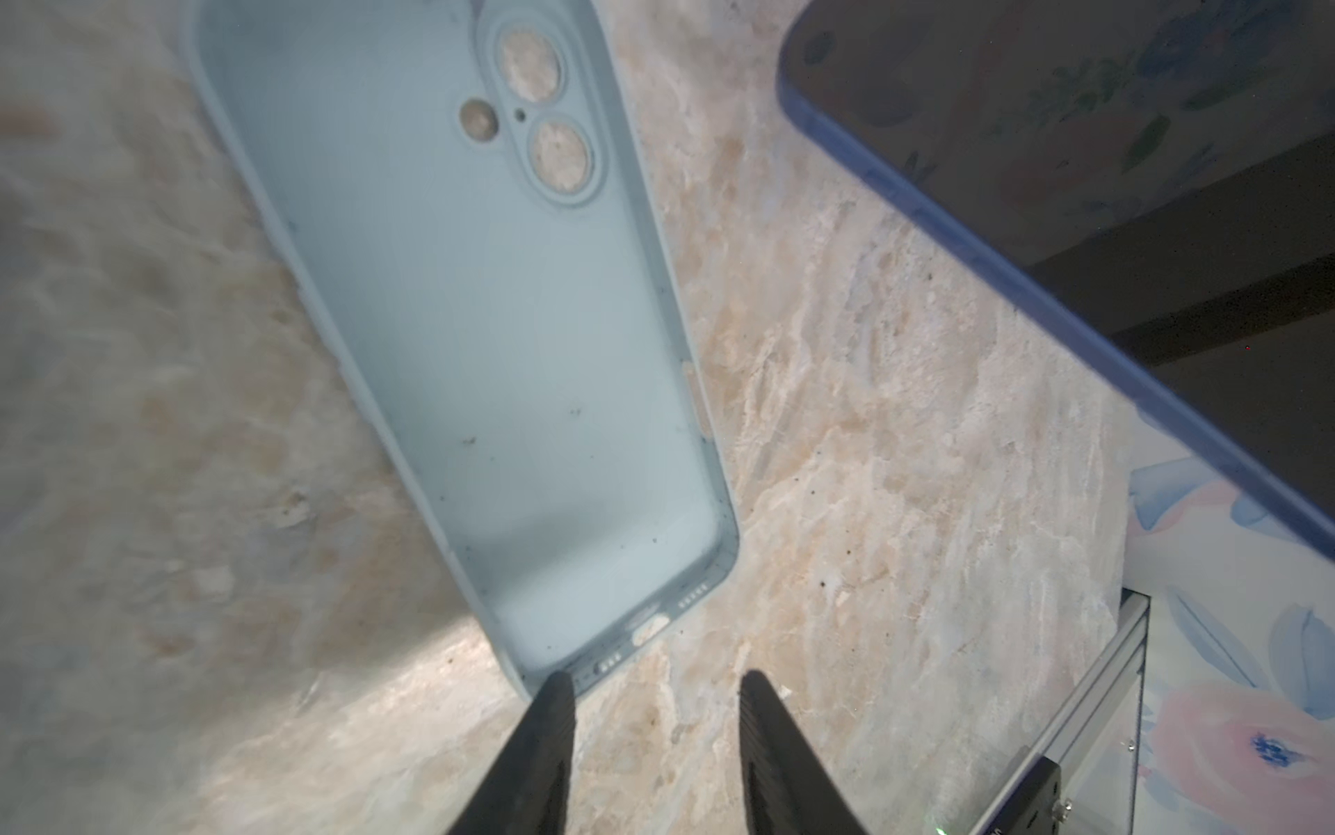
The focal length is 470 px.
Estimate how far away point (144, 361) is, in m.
0.080
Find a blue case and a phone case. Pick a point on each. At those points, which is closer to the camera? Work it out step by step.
Blue case: at (1161, 404), depth ≈ 8.4 cm
Phone case: at (489, 291), depth ≈ 10.7 cm
Comparison: 8.4 < 10.7
Closer: blue case
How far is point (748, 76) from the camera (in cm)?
13.6
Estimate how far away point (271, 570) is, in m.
0.092
